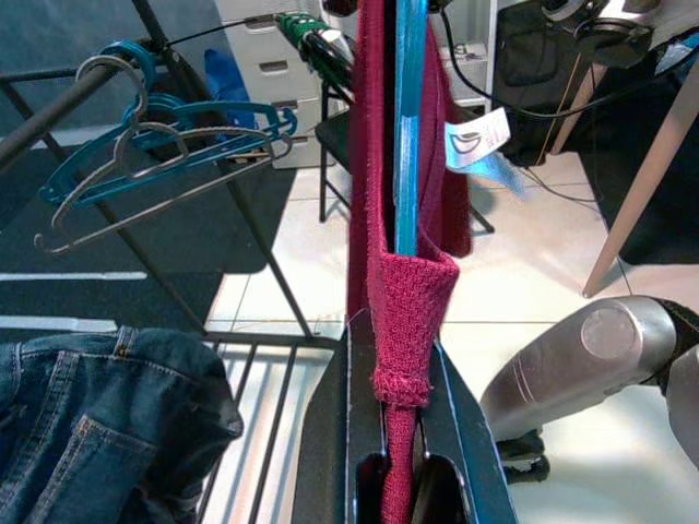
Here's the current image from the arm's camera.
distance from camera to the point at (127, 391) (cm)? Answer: The point at (127, 391) sits about 31.9 centimeters away.
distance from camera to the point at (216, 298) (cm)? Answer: The point at (216, 298) sits about 140.2 centimeters away.
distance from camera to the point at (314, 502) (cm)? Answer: The point at (314, 502) sits about 6.0 centimeters away.
